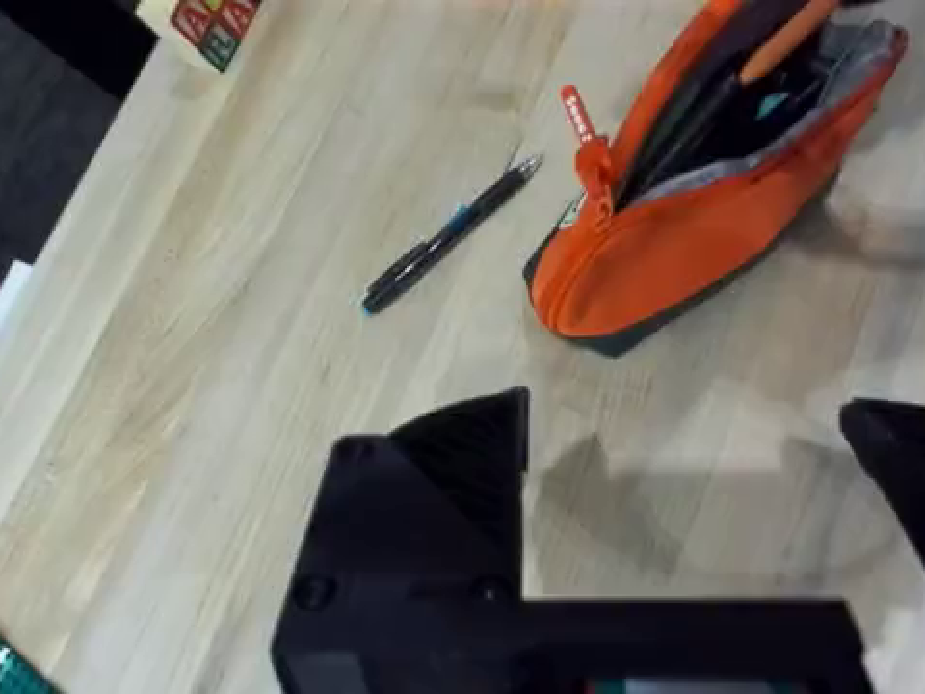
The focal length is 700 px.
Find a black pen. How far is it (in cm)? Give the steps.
Position in the image: (451, 232)
Edges: (363, 309), (540, 154)
Size in the image = sqrt((540 - 363)**2 + (309 - 154)**2) = 235 px
Real size ~ 14.6 cm
Distance from the camera = focal length * real size / size in the image = 700 * 14.6 / 235 = 43.5 cm
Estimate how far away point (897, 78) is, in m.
0.405
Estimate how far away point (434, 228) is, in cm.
44.6
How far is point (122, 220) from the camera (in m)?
0.505
